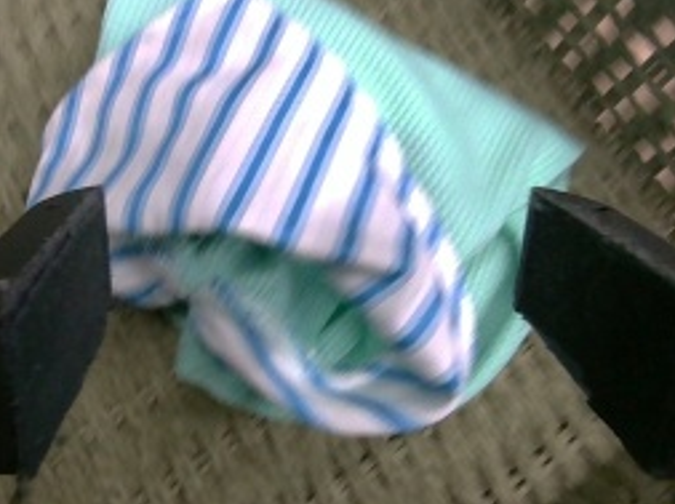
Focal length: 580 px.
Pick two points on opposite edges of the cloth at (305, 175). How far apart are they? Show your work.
Actual span ≈ 12.0 cm
Edges: (211, 391), (372, 25)
Apparent span = √((372 − 211)² + (391 − 25)²) = 400 px
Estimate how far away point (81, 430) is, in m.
0.172
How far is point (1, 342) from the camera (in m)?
0.064
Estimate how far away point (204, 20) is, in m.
0.166
